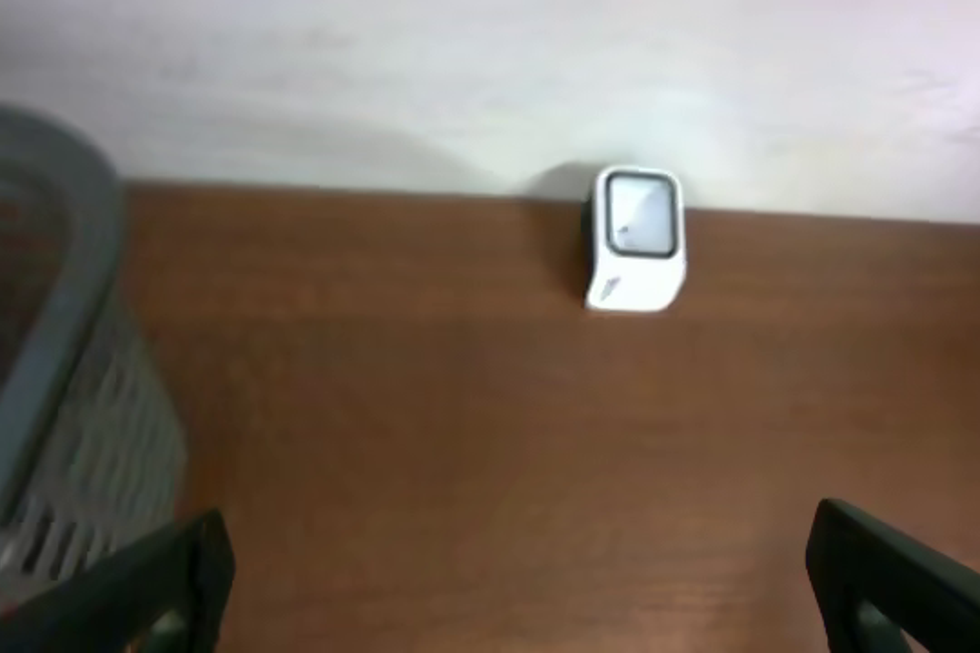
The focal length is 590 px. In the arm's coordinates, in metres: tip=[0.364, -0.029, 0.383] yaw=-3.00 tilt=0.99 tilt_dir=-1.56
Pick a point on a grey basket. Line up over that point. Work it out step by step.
Grey basket: at (17, 447)
Going straight down, the gripper lands at: (421, 637)
Error right in the picture ~ -0.141 m
Error up in the picture ~ 0.040 m
Picture right, in the arm's axes = (cos(yaw), sin(yaw)) = (cos(-3.00), sin(-3.00)) = (-0.990, -0.141)
Picture up, in the arm's axes = (-sin(yaw), cos(yaw)) = (0.141, -0.990)
Move = error right * picture right + error up * picture up = -0.141 * (-0.990, -0.141) + 0.040 * (0.141, -0.990) = (0.145, -0.020) m
Goal = tip + move = (0.364, -0.029) + (0.145, -0.020) = (0.509, -0.049) m
Length of the move = sqrt(0.145**2 + (-0.020)**2) = 0.146 m
Lined up before the move (within 0.02 m)? 0.146 >= 0.02, so no
